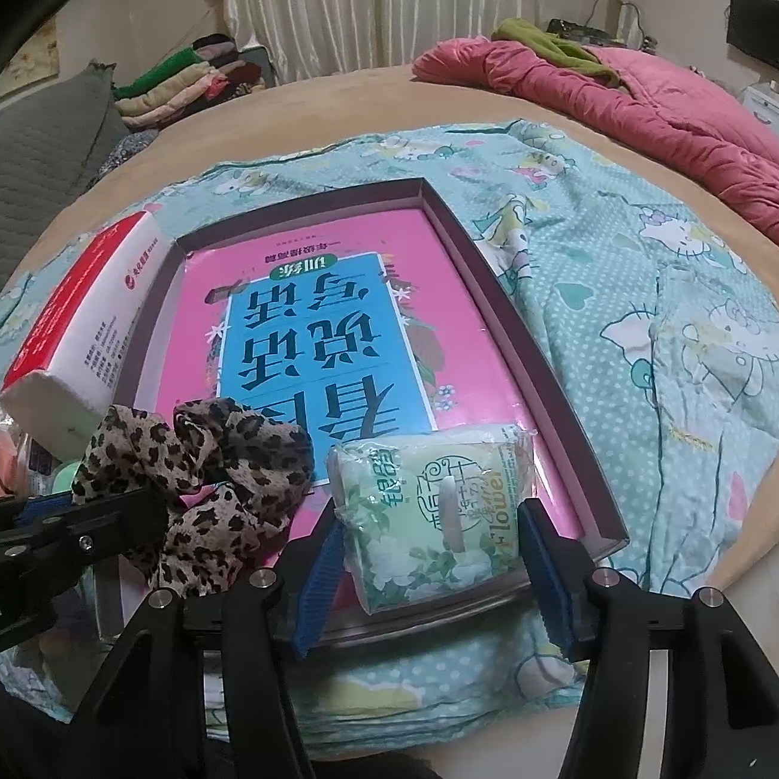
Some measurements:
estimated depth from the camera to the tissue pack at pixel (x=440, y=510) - 10.9 centimeters
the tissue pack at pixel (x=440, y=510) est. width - 6.1 centimeters
